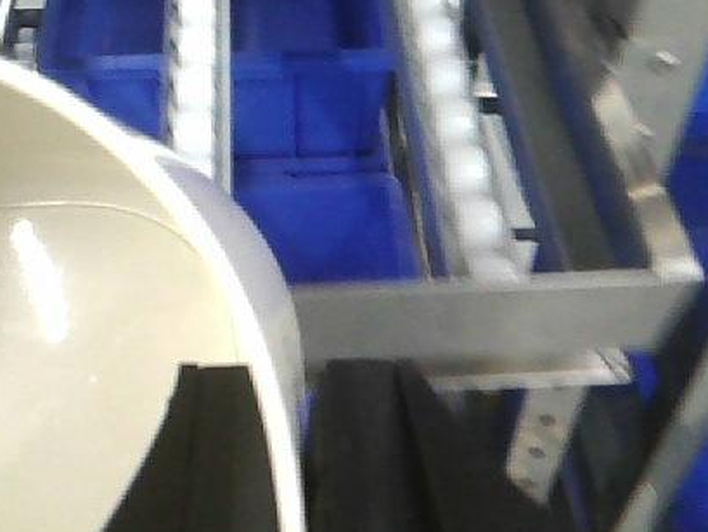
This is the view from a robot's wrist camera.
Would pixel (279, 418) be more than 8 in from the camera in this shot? No
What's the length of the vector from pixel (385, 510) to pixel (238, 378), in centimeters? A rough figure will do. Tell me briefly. distance from pixel (385, 510) to pixel (238, 378) is roughly 3 cm
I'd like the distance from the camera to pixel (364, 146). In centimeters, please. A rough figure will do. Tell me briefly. From the viewpoint of this photo, pixel (364, 146) is 91 cm away.
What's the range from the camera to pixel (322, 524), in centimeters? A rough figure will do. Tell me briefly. The depth of pixel (322, 524) is 9 cm.
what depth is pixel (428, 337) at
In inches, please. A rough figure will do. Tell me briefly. The depth of pixel (428, 337) is 17 in.
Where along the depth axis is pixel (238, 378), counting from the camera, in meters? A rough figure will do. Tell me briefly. Seen from the camera, pixel (238, 378) lies at a depth of 0.11 m.
